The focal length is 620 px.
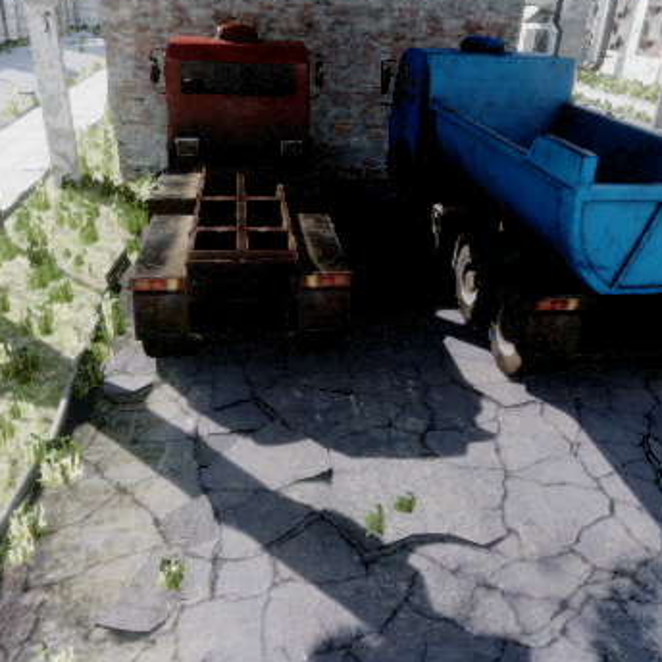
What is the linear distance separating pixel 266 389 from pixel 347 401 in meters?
1.07

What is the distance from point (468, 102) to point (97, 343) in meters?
7.91

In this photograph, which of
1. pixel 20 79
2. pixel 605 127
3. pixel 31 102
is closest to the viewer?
pixel 605 127

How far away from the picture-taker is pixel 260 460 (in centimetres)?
689

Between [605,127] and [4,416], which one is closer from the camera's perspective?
[4,416]

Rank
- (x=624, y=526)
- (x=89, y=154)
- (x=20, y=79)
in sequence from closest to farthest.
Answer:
(x=624, y=526)
(x=89, y=154)
(x=20, y=79)

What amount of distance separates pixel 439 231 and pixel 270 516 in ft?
20.0

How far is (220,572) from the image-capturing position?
562 centimetres

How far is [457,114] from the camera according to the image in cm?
1004

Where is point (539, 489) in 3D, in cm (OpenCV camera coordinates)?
(226, 170, 669)

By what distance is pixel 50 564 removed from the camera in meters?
5.63

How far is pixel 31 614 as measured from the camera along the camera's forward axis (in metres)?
5.19

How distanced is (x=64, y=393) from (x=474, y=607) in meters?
5.31

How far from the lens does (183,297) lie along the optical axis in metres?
7.83

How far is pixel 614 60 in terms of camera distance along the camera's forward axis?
1702 inches

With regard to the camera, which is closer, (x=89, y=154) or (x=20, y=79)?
(x=89, y=154)

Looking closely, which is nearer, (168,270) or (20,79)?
(168,270)

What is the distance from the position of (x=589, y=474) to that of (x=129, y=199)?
35.8ft

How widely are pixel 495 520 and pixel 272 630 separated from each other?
2466 mm

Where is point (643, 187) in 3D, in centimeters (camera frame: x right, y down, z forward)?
(336, -155, 654)

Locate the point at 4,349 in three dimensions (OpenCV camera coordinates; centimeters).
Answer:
(-461, 25, 876)

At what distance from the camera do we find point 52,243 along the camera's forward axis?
39.2ft

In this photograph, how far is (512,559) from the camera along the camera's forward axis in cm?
587
